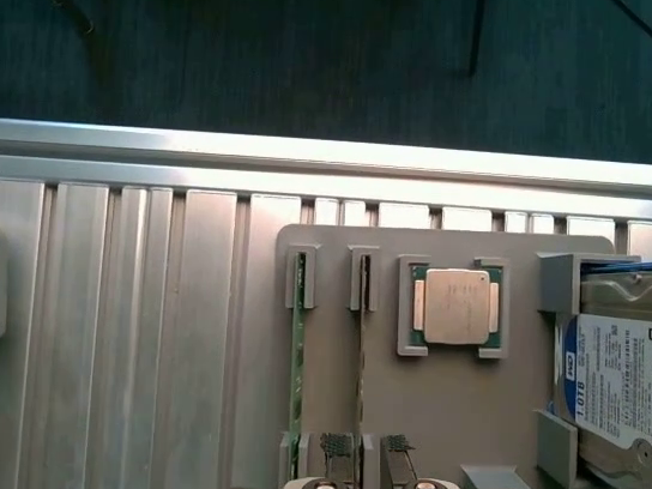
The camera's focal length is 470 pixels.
Query: How far is it from the ram near [295, 381] over to the square processor near [453, 307] (m)?
Result: approx 0.099 m
Query: How far is it from point [323, 356] over to point [342, 52] (m)?
Result: approx 1.067 m
Query: How far is it from point [644, 20] over to point [213, 110] (m)?
Result: approx 1.145 m
Query: How far is it from point [491, 0] over to point [31, 209] (m)?
Result: approx 1.262 m
